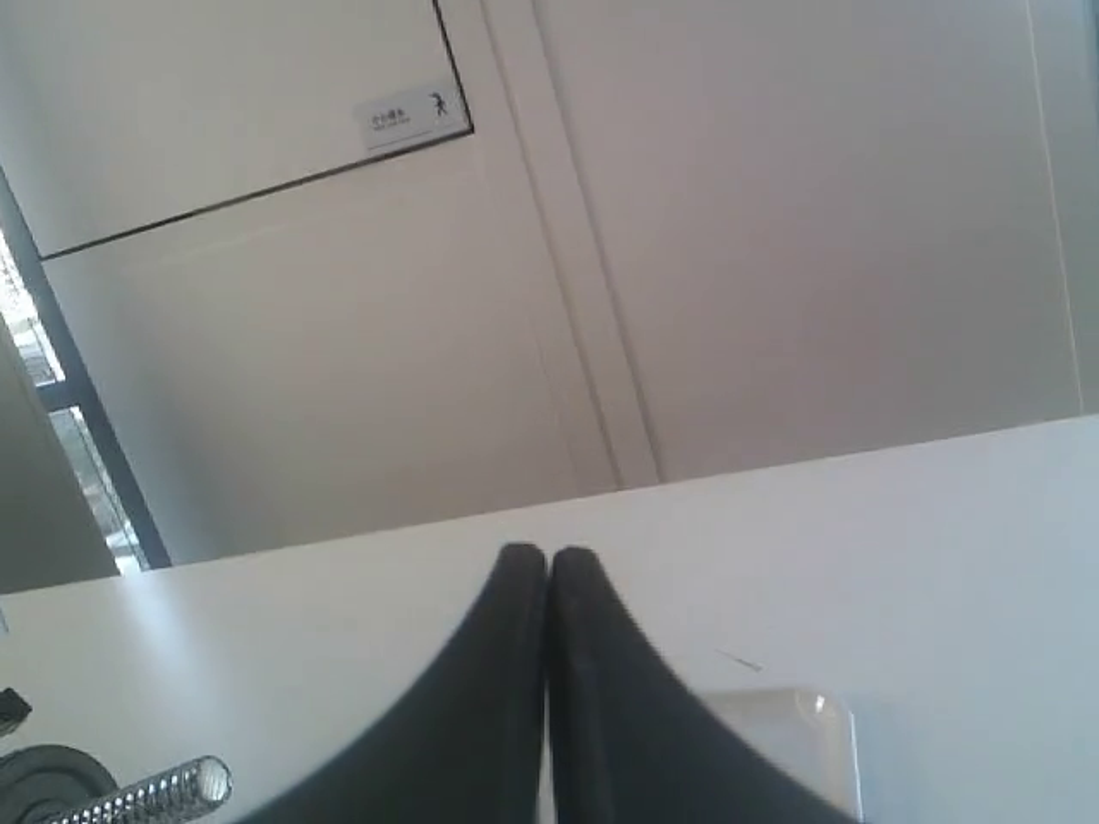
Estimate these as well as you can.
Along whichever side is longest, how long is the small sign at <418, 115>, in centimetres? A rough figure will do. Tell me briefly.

About 14 centimeters.

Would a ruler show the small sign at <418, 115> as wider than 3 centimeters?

Yes.

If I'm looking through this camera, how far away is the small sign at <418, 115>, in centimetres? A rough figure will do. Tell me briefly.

About 106 centimeters from the camera.

